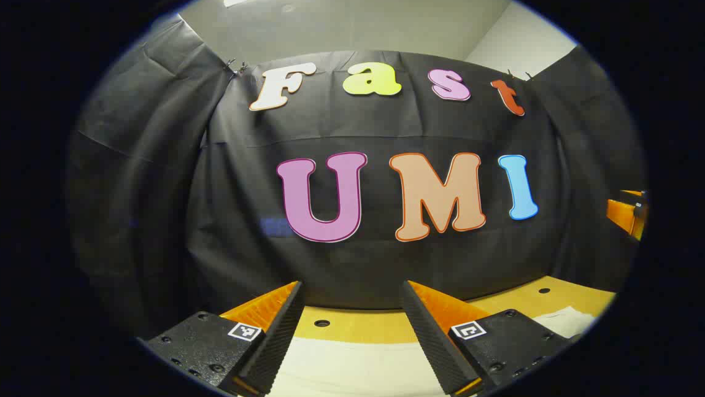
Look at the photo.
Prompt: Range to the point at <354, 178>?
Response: approx. 583 mm

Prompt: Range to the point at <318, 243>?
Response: approx. 605 mm

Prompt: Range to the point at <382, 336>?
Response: approx. 432 mm

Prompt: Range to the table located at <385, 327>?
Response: approx. 484 mm

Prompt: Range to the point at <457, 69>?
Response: approx. 666 mm

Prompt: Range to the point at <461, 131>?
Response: approx. 602 mm

